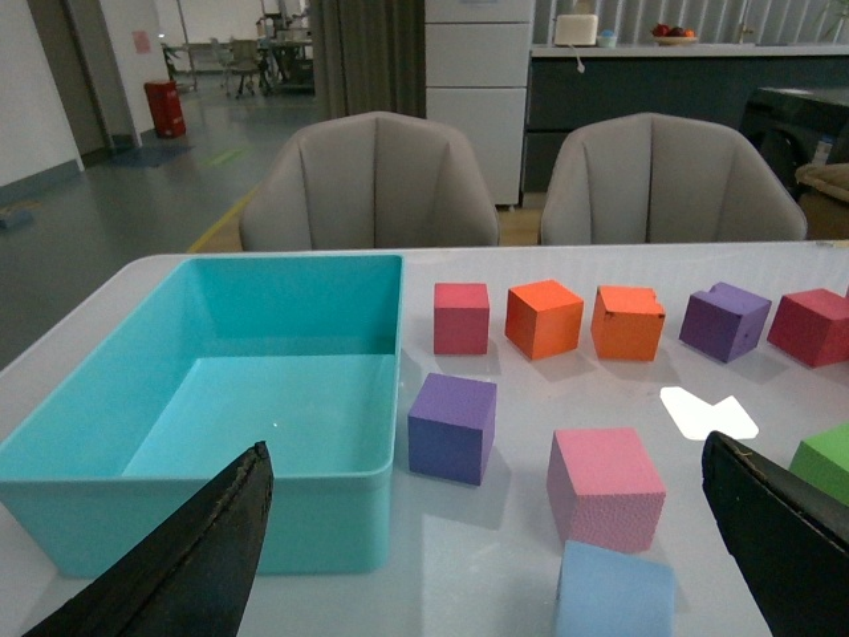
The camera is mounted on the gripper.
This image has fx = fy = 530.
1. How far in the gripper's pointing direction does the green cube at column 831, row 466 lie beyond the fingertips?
183 mm or so.
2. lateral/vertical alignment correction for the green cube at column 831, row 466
Jog 268 mm to the right and 191 mm down.
